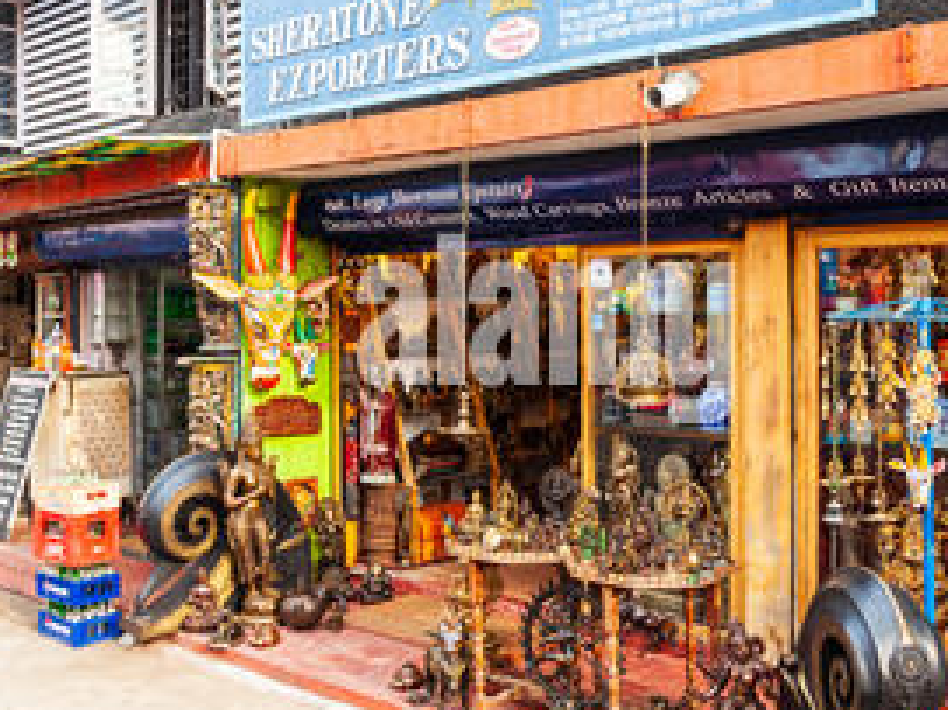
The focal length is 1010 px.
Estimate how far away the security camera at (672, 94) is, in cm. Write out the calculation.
Edges: (644, 90), (700, 90)
Real size ≈ 35.8 cm
Size in pixels = 700 - 644 = 56 px
Depth = focal length × real size / size in pixels = 1010 × 35.8 / 56 = 645.7 cm
